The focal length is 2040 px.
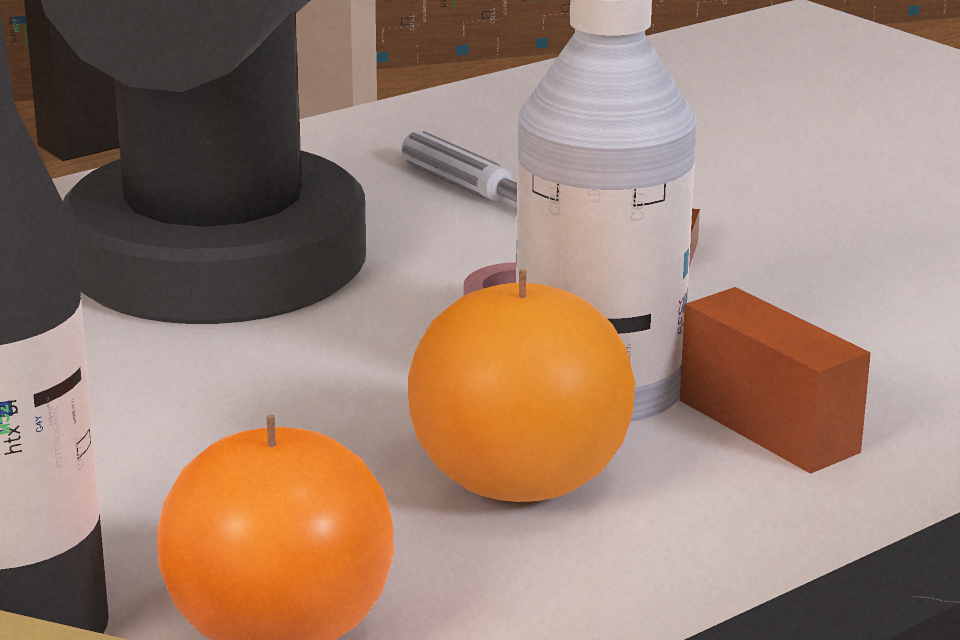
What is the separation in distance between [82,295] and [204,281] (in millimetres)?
70

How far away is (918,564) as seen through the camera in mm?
357

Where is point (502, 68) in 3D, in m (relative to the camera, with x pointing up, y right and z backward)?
(0.456, 0.041, -3.703)

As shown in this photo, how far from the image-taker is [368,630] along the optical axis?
663 mm

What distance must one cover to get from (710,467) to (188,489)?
0.22m

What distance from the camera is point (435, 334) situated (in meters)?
0.72

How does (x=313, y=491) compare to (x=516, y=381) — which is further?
(x=516, y=381)

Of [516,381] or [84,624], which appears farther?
[516,381]

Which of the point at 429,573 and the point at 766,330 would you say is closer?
the point at 429,573

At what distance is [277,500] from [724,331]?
0.23 m

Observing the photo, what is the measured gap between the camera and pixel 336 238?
2.897 feet

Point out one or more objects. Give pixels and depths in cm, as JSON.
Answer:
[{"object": "screwdriver", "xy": [459, 166], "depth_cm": 100.2}]

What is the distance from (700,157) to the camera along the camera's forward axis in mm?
1052

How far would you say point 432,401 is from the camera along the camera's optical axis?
2.324ft

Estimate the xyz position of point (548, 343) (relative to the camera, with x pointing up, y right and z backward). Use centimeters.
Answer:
(-0.8, 2.3, -69.9)

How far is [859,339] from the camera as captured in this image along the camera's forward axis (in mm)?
860

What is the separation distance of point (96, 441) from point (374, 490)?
0.18 meters

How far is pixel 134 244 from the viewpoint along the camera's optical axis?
86.0 cm
